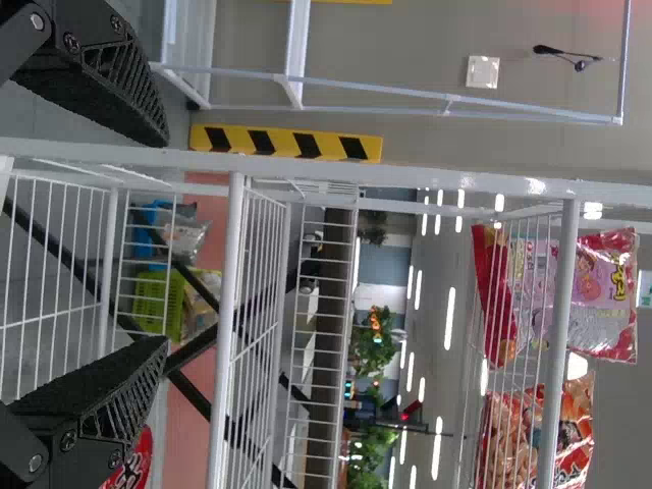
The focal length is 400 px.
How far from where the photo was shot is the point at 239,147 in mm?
1650

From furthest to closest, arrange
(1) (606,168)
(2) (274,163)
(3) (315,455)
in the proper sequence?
(1) (606,168), (3) (315,455), (2) (274,163)

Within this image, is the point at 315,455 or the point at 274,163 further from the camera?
the point at 315,455

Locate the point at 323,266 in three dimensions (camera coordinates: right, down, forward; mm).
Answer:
(-3, 37, 580)

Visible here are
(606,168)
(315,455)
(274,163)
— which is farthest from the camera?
(606,168)

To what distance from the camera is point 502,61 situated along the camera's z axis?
154.2 cm

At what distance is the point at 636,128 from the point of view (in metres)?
1.483

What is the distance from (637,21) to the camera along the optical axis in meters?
1.496

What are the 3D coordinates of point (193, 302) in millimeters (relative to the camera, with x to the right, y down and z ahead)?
(-433, 202, 1309)

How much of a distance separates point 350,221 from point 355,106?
3.711 ft

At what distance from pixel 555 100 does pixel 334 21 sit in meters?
0.919

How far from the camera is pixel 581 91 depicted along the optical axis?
1509 mm

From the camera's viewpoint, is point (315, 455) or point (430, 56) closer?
point (315, 455)

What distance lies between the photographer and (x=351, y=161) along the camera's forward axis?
1.604m

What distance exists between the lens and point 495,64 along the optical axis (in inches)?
60.70

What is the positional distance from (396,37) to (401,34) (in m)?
0.023

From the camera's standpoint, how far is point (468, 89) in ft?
5.098

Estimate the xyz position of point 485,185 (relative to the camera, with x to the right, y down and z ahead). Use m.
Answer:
(0.126, -0.043, 0.313)

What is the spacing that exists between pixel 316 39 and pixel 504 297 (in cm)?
147.5

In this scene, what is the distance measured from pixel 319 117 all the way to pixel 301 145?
133 mm

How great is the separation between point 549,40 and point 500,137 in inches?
16.43

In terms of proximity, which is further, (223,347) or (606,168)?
(606,168)

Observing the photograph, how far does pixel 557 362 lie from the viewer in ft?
1.021
